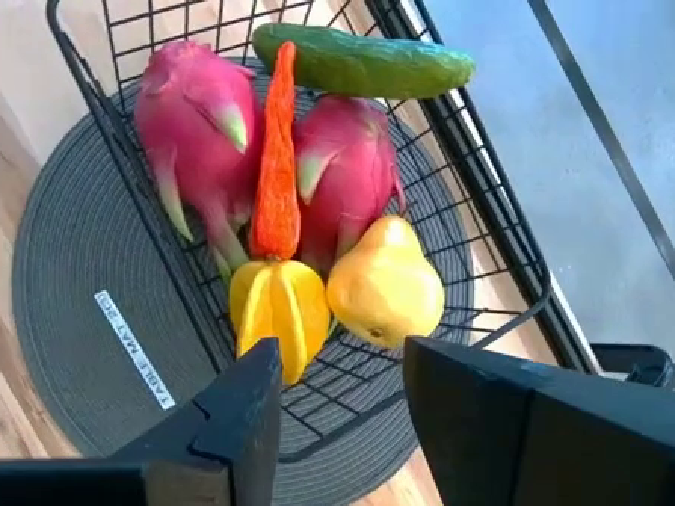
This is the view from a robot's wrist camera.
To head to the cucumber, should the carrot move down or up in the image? up
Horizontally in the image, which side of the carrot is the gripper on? right
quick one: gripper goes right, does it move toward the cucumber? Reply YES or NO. YES.
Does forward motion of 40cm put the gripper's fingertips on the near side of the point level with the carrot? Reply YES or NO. NO.
